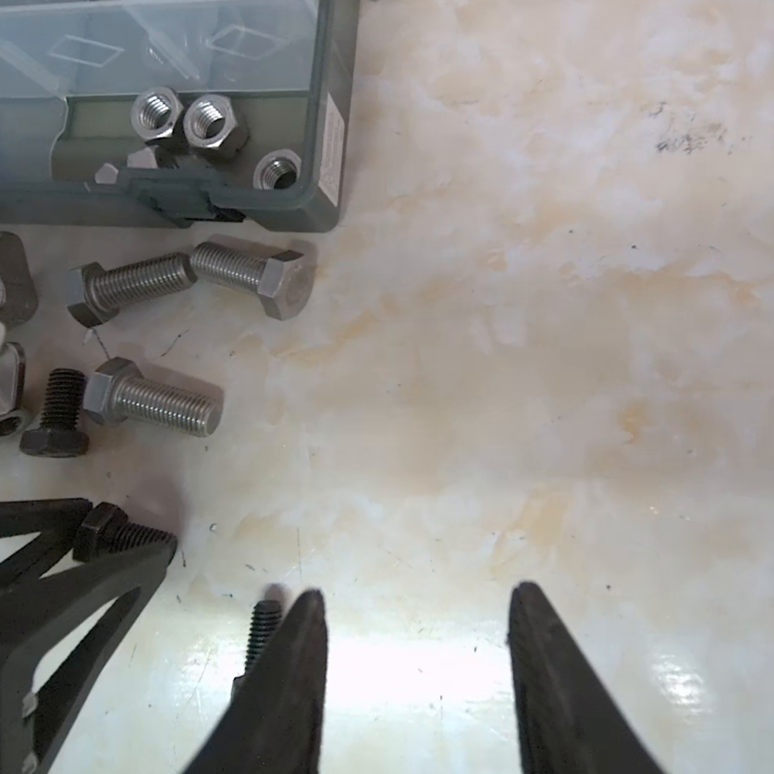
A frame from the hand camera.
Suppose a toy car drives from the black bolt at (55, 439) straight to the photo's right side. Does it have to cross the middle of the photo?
yes

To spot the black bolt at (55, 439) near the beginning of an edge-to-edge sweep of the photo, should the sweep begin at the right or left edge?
left

